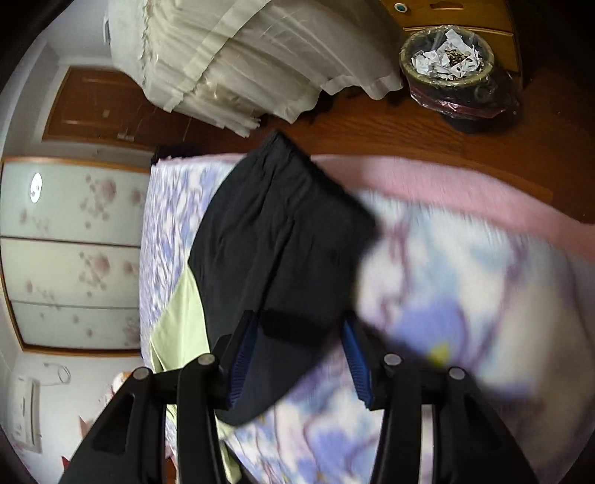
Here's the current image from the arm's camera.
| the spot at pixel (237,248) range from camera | 6.2 inches |
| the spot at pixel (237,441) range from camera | 7.8 inches |
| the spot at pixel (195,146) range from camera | 75.9 inches |
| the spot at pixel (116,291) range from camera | 67.7 inches |
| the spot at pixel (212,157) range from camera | 10.1 inches |
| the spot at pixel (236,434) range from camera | 7.8 inches |
